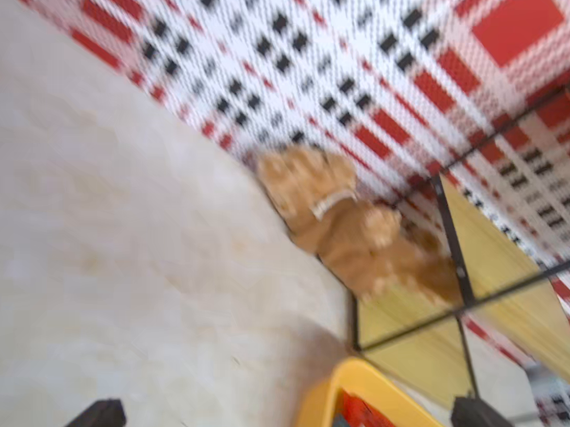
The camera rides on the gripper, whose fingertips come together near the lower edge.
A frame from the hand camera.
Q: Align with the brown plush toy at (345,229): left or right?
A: right
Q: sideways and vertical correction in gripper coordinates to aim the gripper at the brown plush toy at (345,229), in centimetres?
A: right by 7.3, down by 11.2
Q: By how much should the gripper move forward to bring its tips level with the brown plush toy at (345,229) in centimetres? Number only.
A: 30.5
